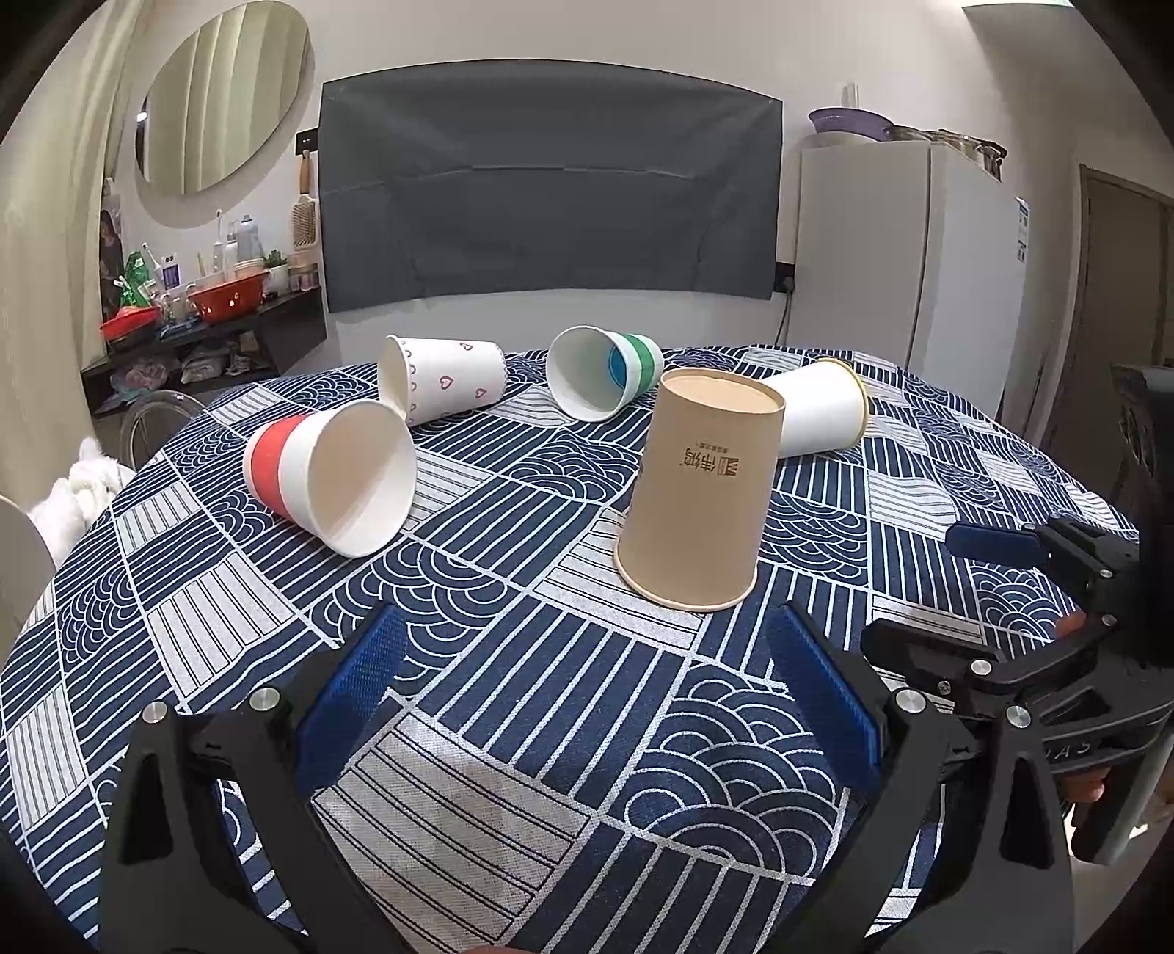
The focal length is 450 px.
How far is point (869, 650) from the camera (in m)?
0.127
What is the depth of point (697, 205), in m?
0.958
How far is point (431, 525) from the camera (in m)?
0.229
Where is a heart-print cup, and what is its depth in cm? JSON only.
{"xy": [430, 379], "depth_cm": 30.1}
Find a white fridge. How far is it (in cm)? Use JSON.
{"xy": [910, 253], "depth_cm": 67.4}
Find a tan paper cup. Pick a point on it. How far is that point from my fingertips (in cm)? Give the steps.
Where the fingertips would meet: pixel (584, 596), depth: about 13.1 cm
Tan paper cup: pixel (687, 548), depth: about 17.2 cm
Ahead = object depth - fingertip depth = 17.2 - 13.1 = 4.1 cm
Right of the fingertips: about 4.0 cm
Down from the fingertips: about -0.8 cm
Straight-line distance = sqrt(ahead^2 + right^2 + down^2) = sqrt(4.1^2 + 4.0^2 + (-0.8)^2) = 5.8 cm
